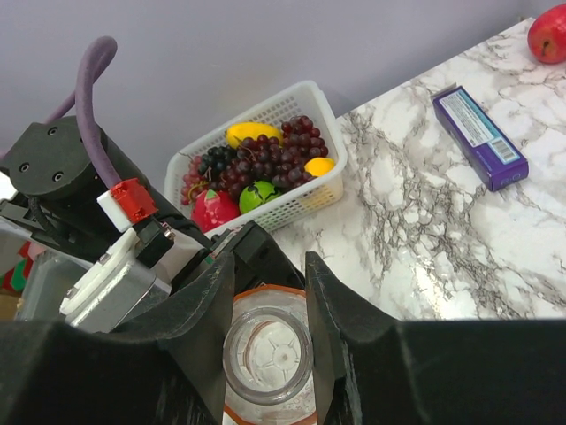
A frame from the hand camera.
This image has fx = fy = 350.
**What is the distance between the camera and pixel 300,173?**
The depth is 21.4 in.

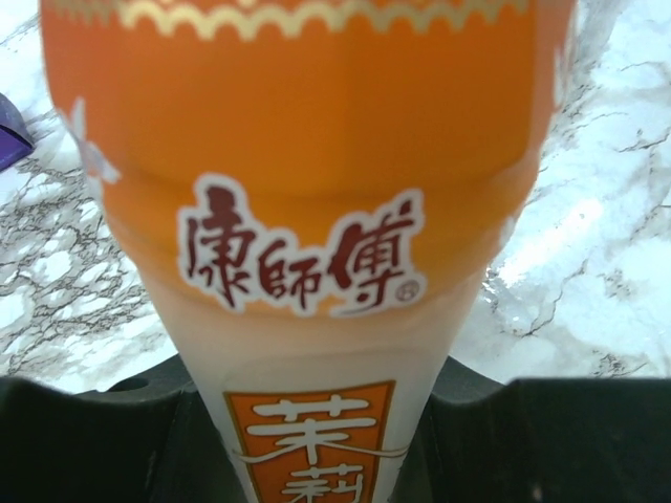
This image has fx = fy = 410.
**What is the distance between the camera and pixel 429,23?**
The depth is 1.6 in.

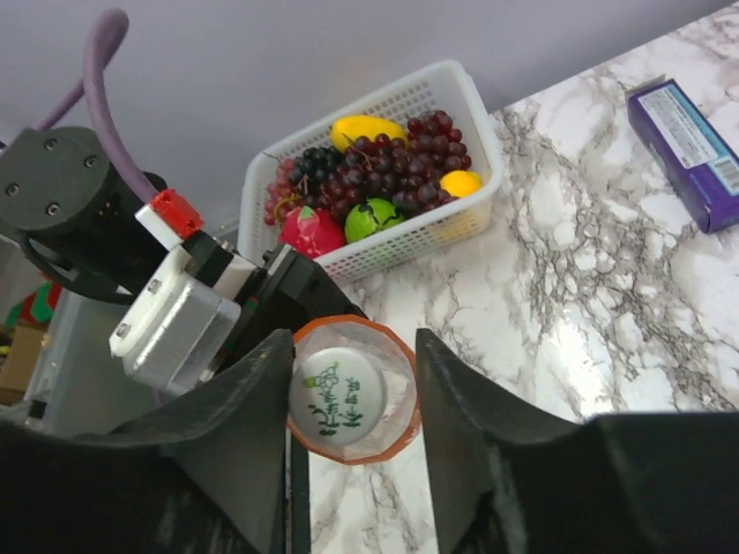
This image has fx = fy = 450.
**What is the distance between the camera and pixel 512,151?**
The depth is 24.3 in.

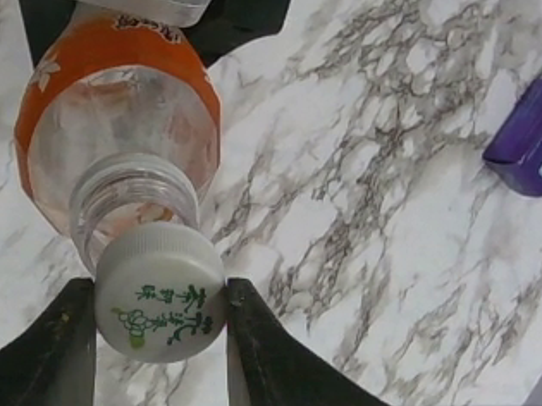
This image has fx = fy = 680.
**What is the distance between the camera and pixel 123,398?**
The depth is 18.3 in.

